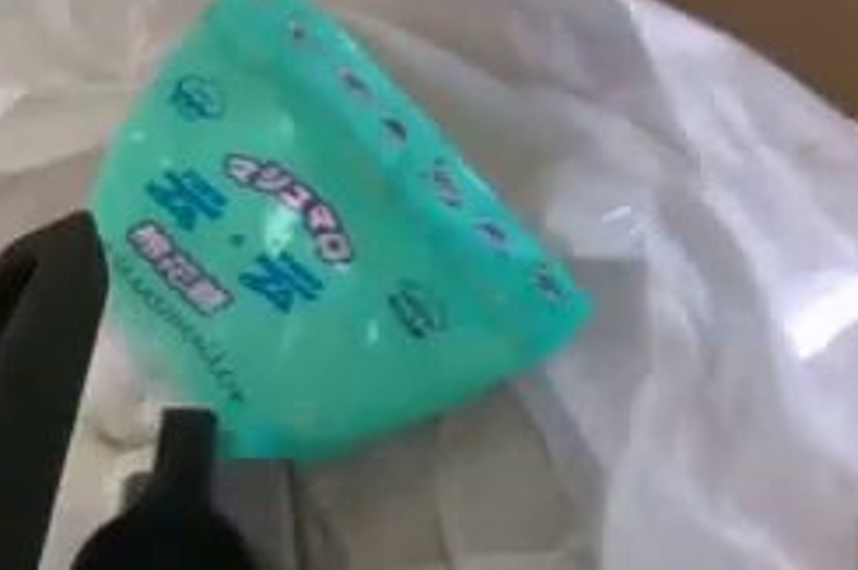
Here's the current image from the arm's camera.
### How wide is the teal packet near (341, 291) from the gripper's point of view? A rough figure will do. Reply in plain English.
11 cm or so.

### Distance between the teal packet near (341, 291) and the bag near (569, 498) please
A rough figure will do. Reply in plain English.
It comes to 8 cm.

